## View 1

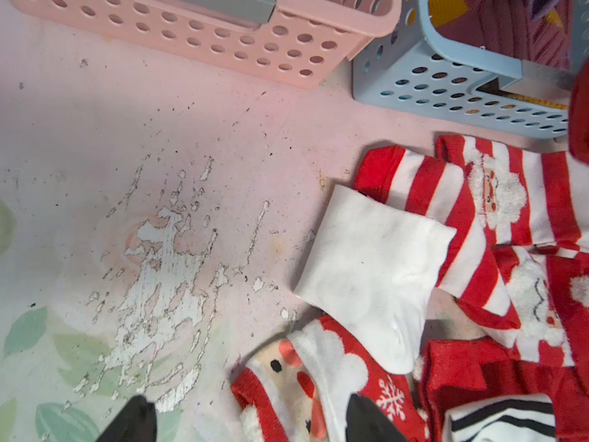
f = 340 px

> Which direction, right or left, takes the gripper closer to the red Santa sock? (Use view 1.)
right
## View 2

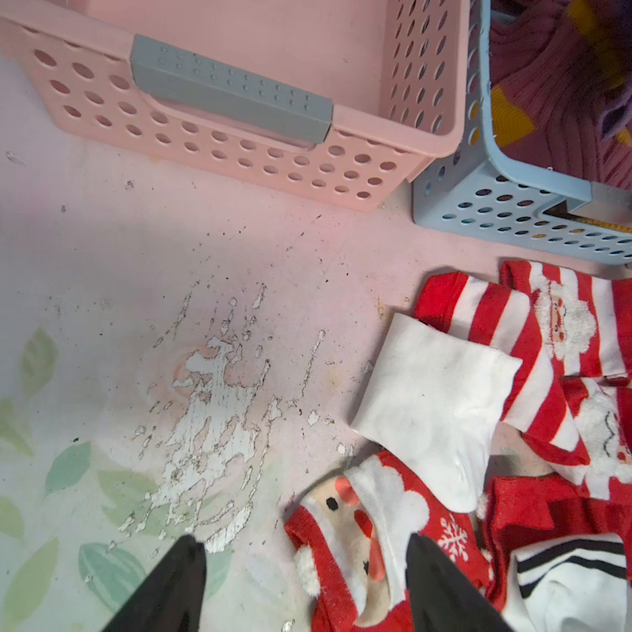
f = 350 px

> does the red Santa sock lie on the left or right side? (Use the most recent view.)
right
